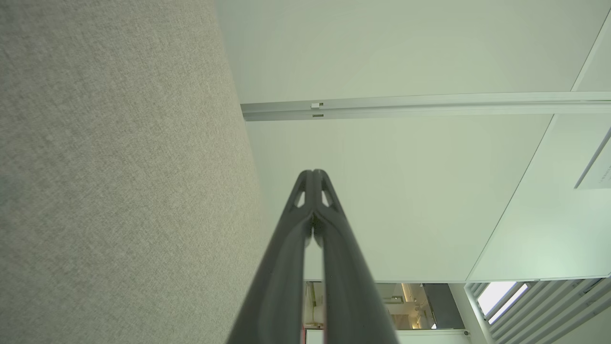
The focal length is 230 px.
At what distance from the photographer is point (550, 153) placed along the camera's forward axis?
80.8 centimetres

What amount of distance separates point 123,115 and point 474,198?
1134 millimetres

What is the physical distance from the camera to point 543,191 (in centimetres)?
90.7

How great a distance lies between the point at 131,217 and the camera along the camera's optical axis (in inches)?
6.60

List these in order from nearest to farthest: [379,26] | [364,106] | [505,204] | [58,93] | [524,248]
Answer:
1. [58,93]
2. [379,26]
3. [364,106]
4. [505,204]
5. [524,248]

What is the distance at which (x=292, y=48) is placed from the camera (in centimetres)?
62.8

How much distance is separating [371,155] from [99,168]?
77.9cm

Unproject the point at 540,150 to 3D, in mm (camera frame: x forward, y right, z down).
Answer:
(800, 819, -48)

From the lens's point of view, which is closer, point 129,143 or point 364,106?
point 129,143

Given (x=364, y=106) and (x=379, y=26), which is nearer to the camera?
(x=379, y=26)

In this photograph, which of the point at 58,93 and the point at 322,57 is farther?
the point at 322,57

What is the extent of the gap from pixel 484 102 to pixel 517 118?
15.1 centimetres

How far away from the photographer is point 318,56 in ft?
2.088

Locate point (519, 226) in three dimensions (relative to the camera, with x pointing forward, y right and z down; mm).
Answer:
(1030, 957, 286)

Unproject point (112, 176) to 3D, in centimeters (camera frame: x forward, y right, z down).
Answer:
(15.4, -13.4, 0.9)

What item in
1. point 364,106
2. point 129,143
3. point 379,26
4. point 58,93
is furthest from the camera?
point 364,106

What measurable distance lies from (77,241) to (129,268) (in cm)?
4.7

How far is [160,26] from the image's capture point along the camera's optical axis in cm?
20.0

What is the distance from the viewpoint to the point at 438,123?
0.756 m

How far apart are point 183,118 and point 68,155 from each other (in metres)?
0.112

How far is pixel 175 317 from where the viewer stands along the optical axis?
0.697ft

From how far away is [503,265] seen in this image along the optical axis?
1208mm

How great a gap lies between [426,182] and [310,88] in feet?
1.876
